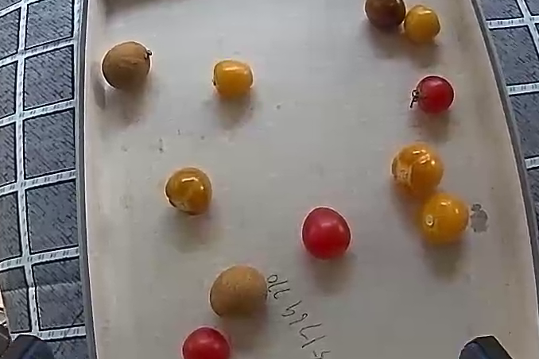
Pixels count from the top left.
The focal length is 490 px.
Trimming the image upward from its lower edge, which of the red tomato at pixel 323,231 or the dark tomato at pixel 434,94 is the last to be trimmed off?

the dark tomato

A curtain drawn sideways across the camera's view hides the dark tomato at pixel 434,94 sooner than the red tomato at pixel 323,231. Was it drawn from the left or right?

right

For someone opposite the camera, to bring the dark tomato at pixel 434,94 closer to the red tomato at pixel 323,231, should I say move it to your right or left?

right

